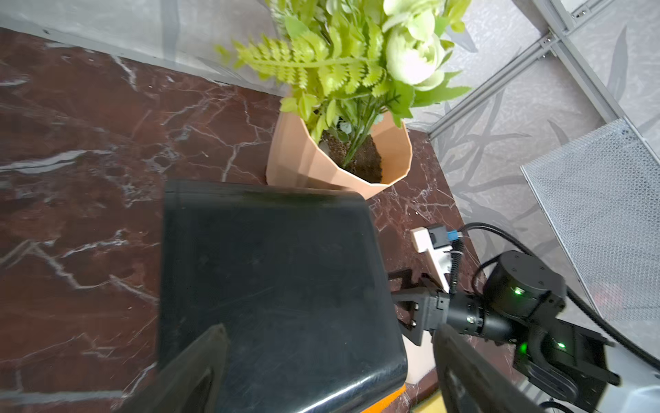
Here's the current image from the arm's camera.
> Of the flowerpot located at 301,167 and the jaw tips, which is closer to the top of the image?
The flowerpot located at 301,167 is nearer the top of the image than the jaw tips.
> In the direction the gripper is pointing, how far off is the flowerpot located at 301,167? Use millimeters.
It's 217 millimeters.
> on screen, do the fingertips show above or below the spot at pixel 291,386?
In the camera image, the fingertips are above the spot at pixel 291,386.
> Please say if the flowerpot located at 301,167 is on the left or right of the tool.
Left, that's it.
